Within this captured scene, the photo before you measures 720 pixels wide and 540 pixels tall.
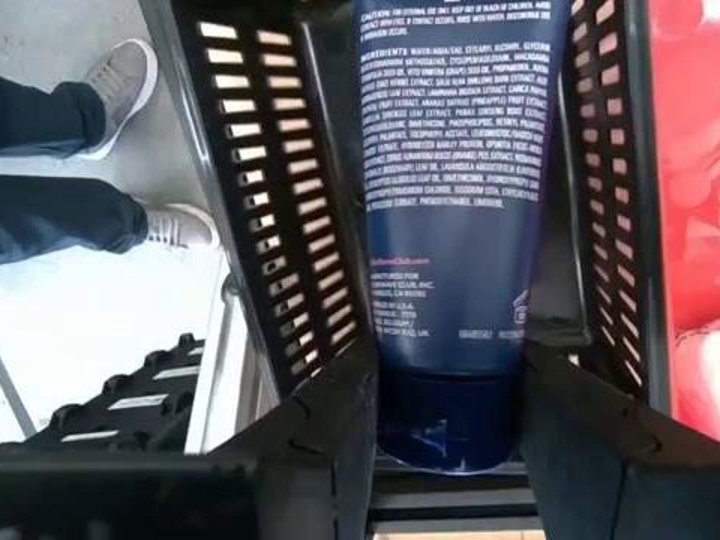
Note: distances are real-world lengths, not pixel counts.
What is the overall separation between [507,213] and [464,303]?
0.059ft

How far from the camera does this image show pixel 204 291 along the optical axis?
1266 millimetres

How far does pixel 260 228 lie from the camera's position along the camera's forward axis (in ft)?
0.494

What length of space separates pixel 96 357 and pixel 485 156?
5.235 ft

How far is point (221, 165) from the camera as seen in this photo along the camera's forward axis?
140 mm

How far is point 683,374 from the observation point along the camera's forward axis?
130mm

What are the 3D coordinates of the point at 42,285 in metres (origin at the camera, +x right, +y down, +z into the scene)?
(-0.885, 0.044, 1.433)

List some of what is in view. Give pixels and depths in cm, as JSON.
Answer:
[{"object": "black bin", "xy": [272, 224], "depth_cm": 15.5}, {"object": "dark blue tube", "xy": [452, 195], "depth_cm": 8.7}]

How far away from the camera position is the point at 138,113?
3.801 feet

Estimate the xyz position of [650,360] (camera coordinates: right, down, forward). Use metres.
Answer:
(0.069, 0.022, 0.110)

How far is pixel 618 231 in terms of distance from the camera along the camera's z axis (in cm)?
11.9

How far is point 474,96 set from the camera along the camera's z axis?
0.279 ft

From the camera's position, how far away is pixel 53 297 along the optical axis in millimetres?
1435

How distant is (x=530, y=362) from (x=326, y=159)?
0.112m

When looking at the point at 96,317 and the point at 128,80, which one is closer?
the point at 128,80

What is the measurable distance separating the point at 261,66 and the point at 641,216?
0.385 feet

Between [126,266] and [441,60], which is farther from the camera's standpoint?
[126,266]

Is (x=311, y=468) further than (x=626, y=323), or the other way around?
(x=626, y=323)
